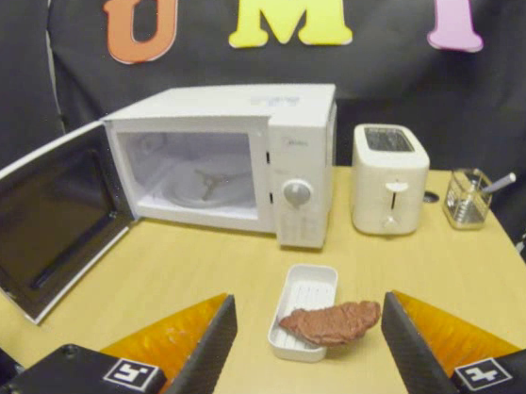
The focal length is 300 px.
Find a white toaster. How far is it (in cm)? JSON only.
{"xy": [390, 166], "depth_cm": 48.2}
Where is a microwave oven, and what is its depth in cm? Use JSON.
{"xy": [209, 156], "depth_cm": 73.7}
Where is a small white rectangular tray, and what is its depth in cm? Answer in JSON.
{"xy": [310, 286], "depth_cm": 42.3}
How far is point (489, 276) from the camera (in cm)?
41.2
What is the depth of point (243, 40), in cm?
81.2
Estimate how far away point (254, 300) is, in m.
0.415
